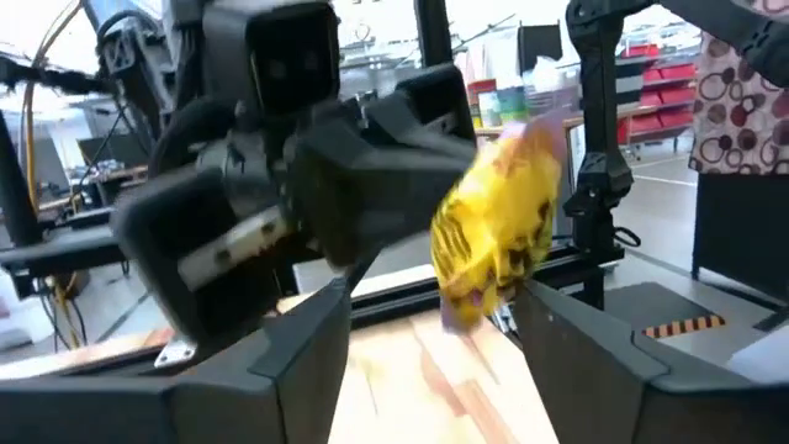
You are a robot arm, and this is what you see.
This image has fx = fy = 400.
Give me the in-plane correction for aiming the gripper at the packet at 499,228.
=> 0.6 inches to the right / 0.8 inches up
